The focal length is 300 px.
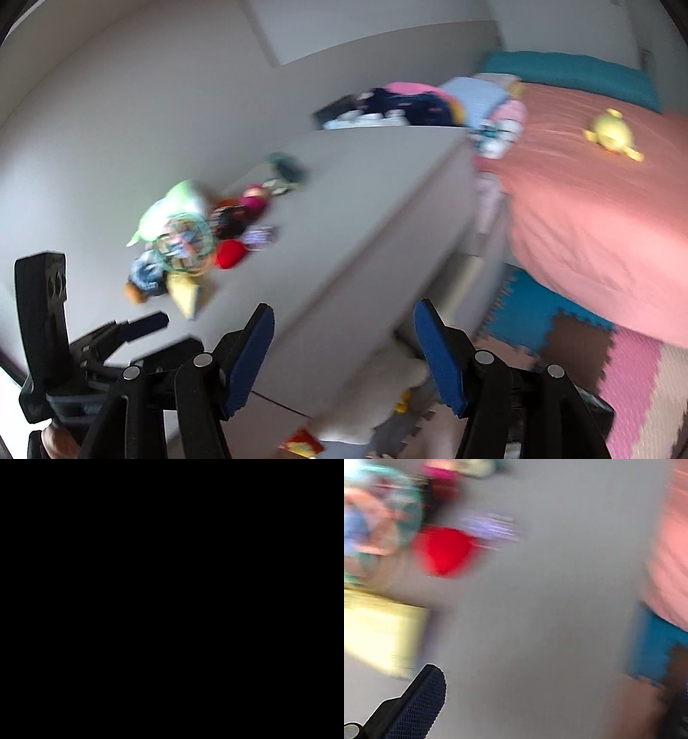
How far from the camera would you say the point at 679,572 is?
833mm

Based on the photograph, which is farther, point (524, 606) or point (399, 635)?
point (524, 606)

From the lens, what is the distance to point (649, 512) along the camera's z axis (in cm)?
30.1

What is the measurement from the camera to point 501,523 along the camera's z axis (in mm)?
280

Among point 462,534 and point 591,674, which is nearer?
point 591,674

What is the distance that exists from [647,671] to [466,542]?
0.927 metres

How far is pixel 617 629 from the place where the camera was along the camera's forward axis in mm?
203

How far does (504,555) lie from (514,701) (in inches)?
4.96

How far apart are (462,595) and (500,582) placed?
31mm

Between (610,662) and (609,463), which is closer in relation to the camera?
(610,662)

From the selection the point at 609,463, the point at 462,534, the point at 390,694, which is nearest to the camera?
the point at 390,694

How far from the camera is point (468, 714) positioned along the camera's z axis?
0.542 feet

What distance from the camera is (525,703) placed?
169mm

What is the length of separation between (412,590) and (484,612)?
0.062 m

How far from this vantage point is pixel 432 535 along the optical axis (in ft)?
0.756

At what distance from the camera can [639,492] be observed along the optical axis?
32.9 cm

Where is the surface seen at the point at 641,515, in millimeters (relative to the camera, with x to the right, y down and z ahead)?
(135, -92, 297)

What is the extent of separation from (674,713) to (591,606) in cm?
62.3

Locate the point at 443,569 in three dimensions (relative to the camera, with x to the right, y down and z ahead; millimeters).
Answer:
(-54, -22, 218)

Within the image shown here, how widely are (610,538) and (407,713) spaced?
240mm

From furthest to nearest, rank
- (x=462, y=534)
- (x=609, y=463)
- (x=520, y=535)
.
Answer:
(x=609, y=463) > (x=520, y=535) > (x=462, y=534)

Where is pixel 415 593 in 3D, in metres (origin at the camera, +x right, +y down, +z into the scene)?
(-0.078, -0.004, 0.223)

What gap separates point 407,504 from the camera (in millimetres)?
230
